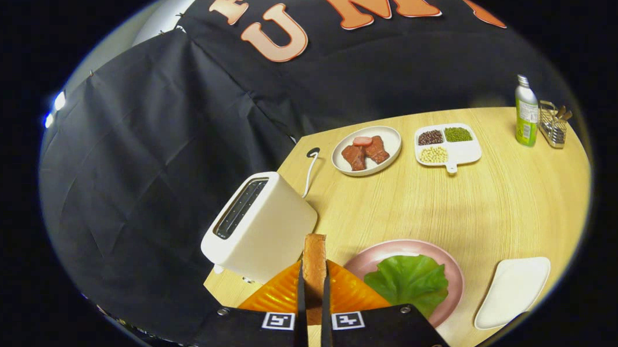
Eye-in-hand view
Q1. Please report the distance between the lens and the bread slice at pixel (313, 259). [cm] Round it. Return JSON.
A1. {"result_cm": 12}

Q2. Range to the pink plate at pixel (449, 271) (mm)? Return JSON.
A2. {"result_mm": 172}

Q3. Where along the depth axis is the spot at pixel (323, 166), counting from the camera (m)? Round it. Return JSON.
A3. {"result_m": 0.58}

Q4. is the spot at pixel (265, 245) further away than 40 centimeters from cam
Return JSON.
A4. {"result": false}

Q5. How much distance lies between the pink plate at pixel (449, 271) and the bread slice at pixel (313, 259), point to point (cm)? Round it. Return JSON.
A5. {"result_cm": 21}

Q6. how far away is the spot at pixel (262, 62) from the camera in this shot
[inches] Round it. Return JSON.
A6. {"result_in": 30}

